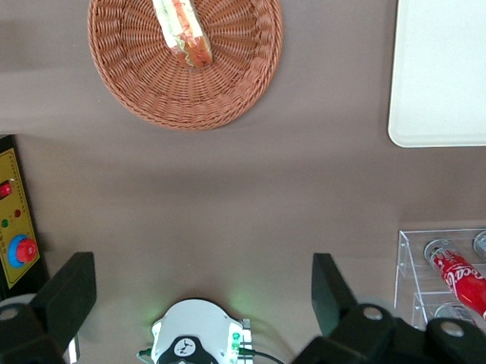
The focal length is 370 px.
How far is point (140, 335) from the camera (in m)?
0.790
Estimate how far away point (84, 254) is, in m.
0.143
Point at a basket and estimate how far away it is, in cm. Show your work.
Location: (117, 69)
Opposite edges: (88, 28), (282, 28)
Span in the image = 282 - 88 = 194 px
True span ≈ 29.2 cm
Distance = focal length * true span / span in the image = 370 * 29.2 / 194 = 55.7 cm
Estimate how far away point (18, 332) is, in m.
0.097
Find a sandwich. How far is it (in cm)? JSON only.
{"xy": [179, 18], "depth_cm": 50.0}
